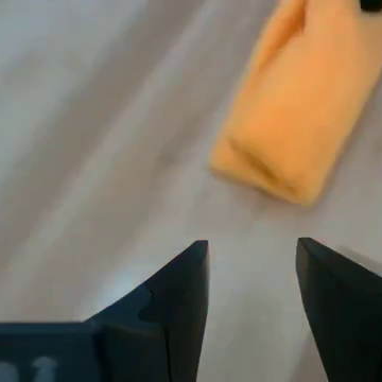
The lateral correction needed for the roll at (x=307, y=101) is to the right.
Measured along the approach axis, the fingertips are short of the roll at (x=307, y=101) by 3.0 inches.
